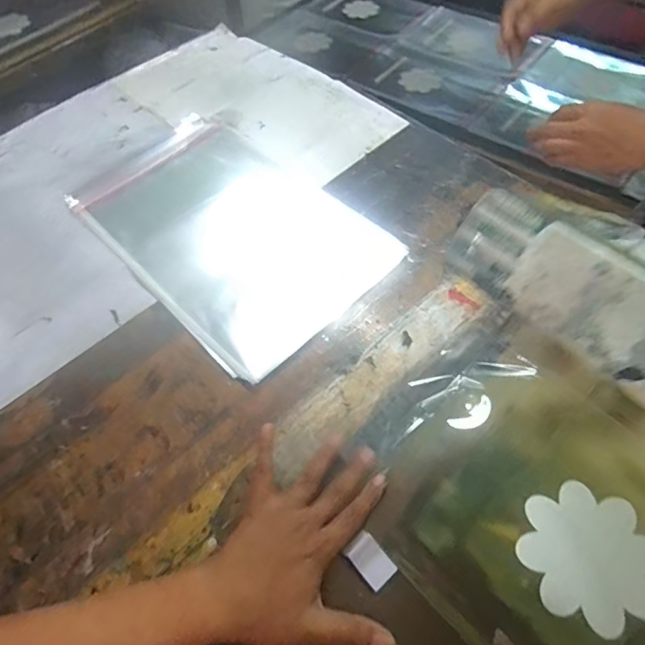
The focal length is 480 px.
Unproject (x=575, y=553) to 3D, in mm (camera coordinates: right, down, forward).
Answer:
(215, 197, 409)

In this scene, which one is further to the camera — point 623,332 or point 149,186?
point 149,186

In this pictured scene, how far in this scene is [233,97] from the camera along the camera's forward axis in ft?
2.59

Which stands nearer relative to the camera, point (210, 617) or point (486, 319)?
point (210, 617)

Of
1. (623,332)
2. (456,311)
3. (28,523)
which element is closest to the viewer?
(623,332)

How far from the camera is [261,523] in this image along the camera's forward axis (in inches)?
15.59

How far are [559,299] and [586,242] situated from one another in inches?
0.85

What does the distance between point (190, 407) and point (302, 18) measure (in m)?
1.54

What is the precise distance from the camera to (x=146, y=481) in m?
0.47

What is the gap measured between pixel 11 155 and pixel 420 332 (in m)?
0.70

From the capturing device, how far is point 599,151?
1.905ft

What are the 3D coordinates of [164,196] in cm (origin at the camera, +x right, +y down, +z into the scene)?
(-22.0, -17.6, 66.9)

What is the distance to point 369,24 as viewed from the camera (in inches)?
61.51

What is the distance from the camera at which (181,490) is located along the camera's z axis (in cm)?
46.2

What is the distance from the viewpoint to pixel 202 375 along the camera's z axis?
0.53 meters

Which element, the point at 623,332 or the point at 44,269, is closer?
the point at 623,332

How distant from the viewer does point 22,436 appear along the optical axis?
0.50 m

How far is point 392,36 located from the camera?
1517 mm

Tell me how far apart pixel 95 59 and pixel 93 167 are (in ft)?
2.76

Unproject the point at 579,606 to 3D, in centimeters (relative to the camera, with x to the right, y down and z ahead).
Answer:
(20.8, 22.9, 38.8)

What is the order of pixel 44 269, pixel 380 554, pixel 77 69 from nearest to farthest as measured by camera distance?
pixel 380 554, pixel 44 269, pixel 77 69

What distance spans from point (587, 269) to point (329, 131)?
0.62m

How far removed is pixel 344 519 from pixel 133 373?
0.923 feet
